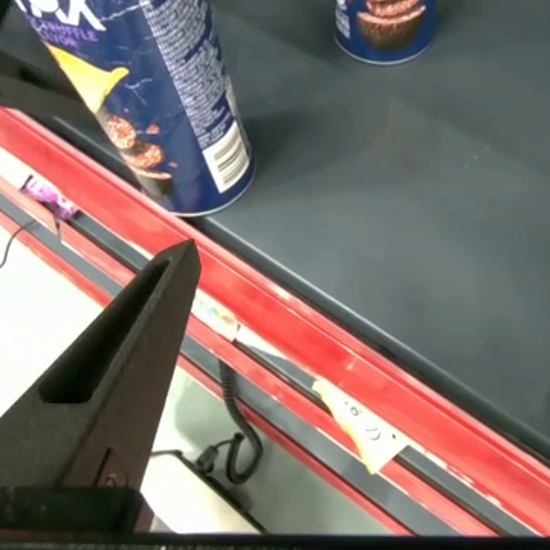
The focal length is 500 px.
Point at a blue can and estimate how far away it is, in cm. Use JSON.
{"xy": [133, 48], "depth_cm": 17.0}
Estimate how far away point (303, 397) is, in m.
0.64
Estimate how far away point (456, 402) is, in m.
0.23
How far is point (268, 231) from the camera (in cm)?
26.3
